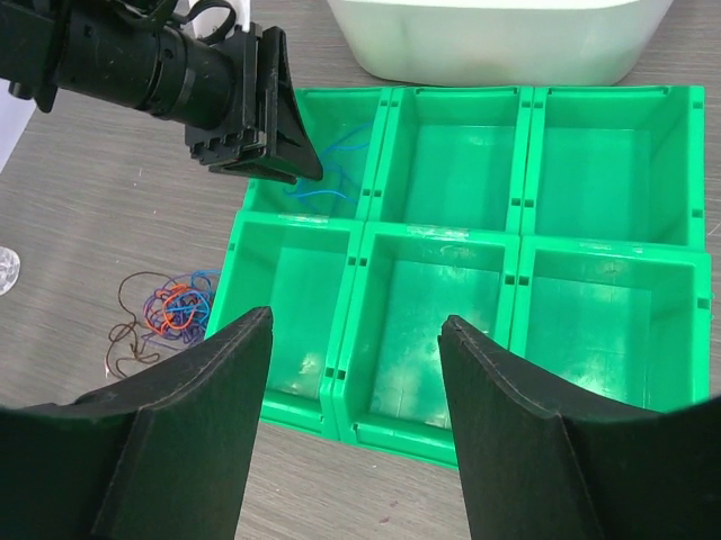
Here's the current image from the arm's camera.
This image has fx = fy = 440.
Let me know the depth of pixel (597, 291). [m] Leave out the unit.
0.371

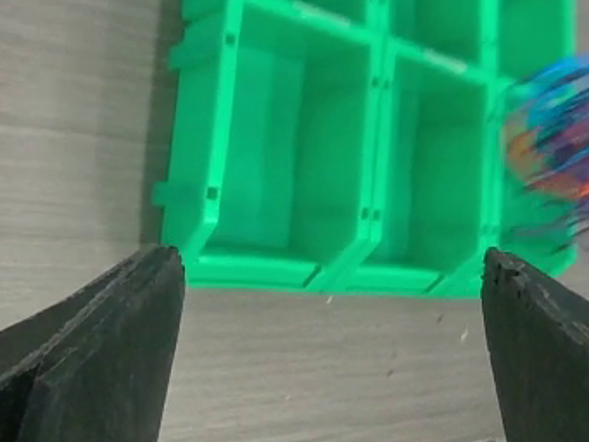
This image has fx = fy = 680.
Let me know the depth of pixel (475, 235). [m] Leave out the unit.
0.512

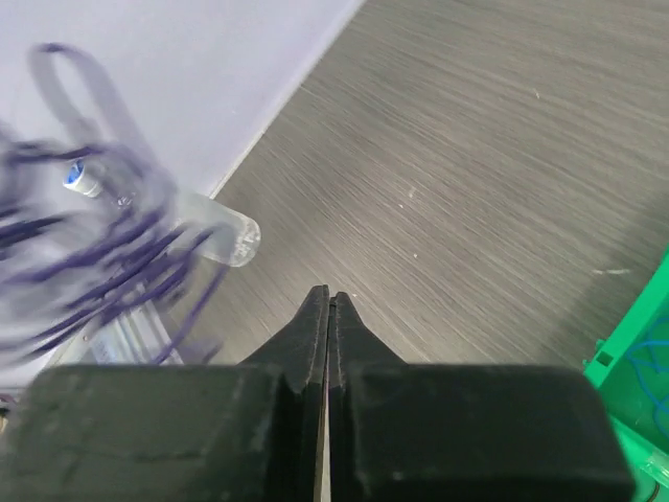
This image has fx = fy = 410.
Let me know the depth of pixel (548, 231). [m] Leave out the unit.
0.340

